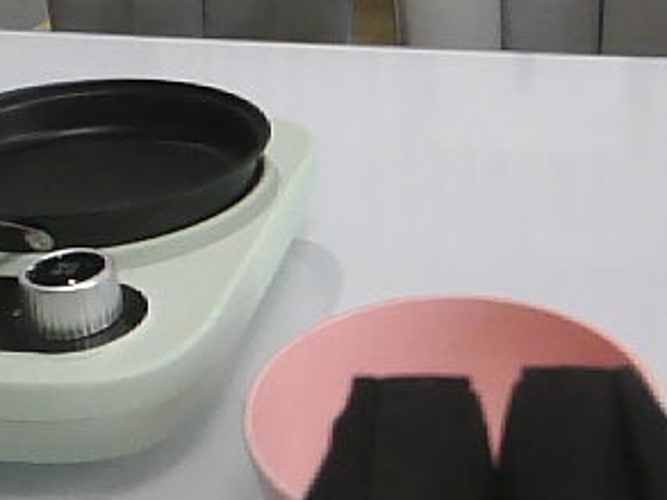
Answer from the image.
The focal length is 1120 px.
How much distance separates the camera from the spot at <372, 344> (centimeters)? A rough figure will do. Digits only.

41

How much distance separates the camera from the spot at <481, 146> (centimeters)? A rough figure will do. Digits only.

71

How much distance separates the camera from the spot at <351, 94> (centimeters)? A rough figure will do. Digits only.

81

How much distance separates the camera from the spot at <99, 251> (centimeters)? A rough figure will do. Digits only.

45

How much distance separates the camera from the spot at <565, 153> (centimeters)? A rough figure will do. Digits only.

70

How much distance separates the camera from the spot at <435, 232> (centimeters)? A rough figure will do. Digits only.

60

